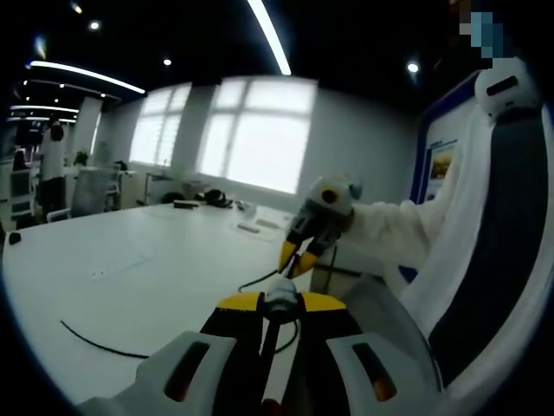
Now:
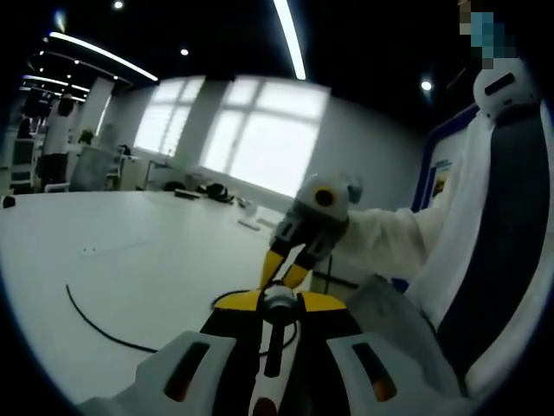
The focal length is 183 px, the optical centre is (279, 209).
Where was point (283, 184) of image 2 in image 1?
[280, 181]
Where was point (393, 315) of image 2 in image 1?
[385, 315]
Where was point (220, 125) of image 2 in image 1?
[212, 129]
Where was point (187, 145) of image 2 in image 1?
[181, 153]
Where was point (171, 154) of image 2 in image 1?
[167, 164]
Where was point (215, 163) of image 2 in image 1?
[211, 168]
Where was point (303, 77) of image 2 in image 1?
[288, 72]
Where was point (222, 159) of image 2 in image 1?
[217, 163]
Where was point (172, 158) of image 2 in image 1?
[168, 168]
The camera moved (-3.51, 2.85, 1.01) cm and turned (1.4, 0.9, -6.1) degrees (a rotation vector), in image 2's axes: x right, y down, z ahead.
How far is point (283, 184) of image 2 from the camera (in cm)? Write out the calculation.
In image 1: (280, 181)
Lens distortion: small
With the camera's turn undone = (280, 181) rotated by (-1.4, -0.9, 6.1) degrees = (280, 186)
Disparity in x = 280 - 283 = -3 px, too small to triangulate
Depth by eye ≈ 253.0 cm
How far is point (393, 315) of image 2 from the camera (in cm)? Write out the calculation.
In image 1: (385, 315)
Lens distortion: too large to triangulate
Depth by eye ≈ 23.0 cm
